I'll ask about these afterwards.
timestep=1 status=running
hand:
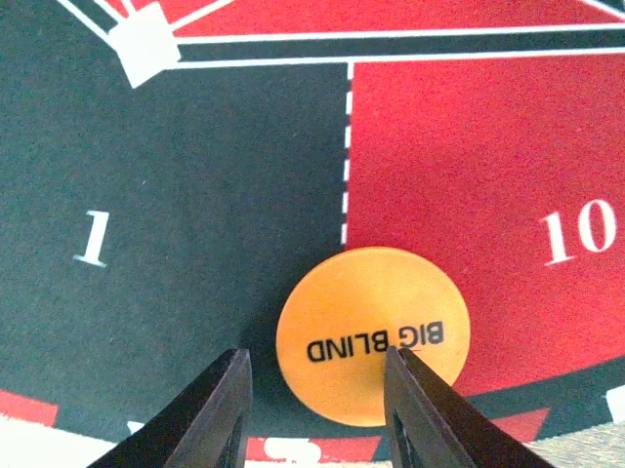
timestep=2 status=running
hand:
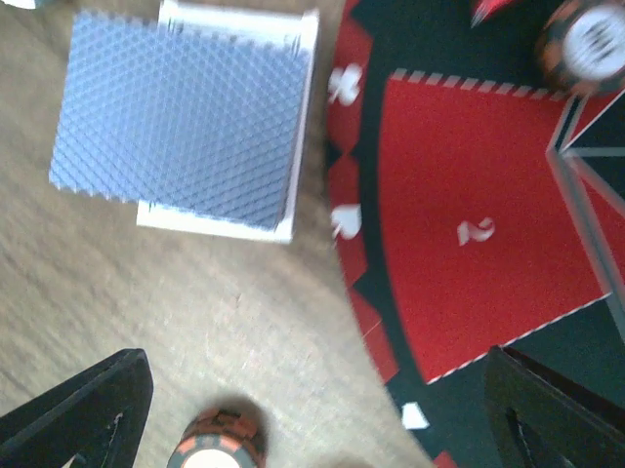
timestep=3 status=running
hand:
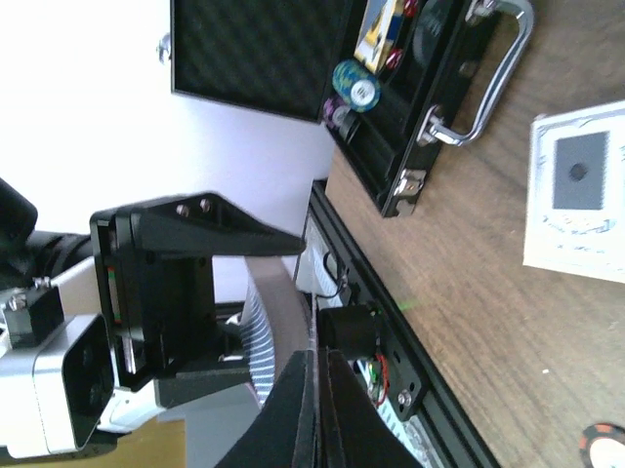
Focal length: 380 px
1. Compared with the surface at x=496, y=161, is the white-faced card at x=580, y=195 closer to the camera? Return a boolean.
True
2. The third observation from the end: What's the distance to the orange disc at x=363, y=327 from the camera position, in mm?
94 mm.
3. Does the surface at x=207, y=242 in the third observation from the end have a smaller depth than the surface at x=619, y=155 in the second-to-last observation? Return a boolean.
True
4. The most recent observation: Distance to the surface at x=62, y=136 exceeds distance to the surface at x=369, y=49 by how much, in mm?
107 mm.
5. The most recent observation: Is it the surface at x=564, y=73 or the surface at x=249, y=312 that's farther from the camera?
The surface at x=564, y=73.
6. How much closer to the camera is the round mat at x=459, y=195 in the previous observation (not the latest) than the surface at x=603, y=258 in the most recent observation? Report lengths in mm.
26 mm.
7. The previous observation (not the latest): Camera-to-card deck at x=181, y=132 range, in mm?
134 mm.
